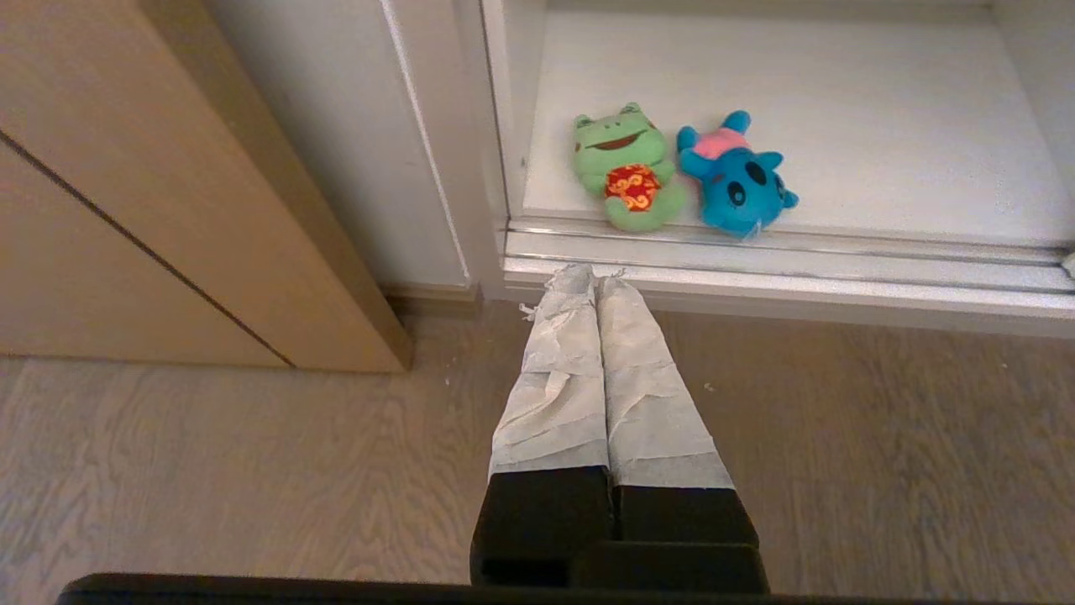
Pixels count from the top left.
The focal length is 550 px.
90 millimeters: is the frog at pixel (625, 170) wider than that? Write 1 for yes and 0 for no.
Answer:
1
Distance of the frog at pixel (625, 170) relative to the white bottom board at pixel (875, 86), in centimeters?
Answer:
48.3 centimeters
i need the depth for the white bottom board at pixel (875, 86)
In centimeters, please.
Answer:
86.6 centimeters
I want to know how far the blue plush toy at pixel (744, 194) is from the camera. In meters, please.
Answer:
0.683 meters
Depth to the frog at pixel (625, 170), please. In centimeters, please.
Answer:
71.9 centimeters
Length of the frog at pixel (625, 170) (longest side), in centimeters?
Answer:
17.0 centimeters
